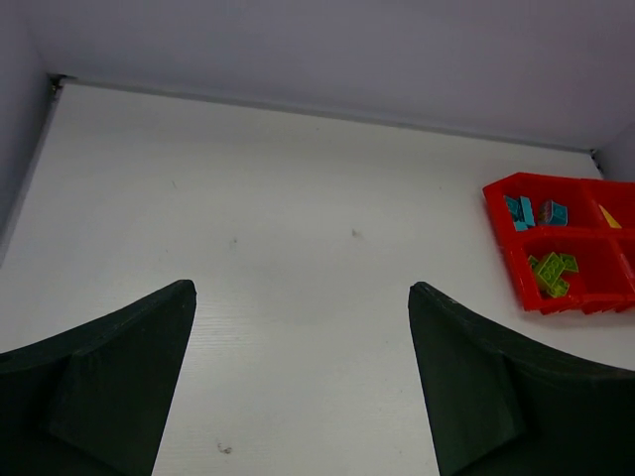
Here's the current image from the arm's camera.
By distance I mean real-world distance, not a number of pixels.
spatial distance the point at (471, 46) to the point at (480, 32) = 2.6 centimeters.
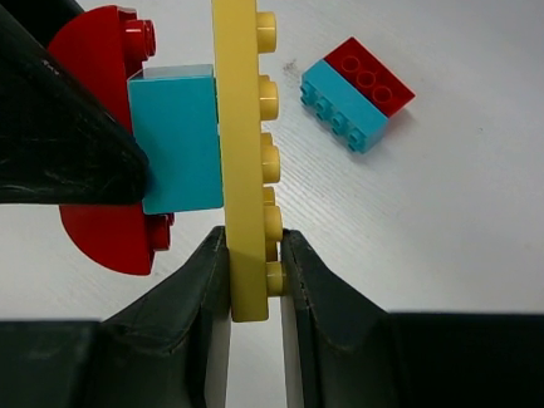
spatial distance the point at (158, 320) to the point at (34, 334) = 4.8 centimeters.
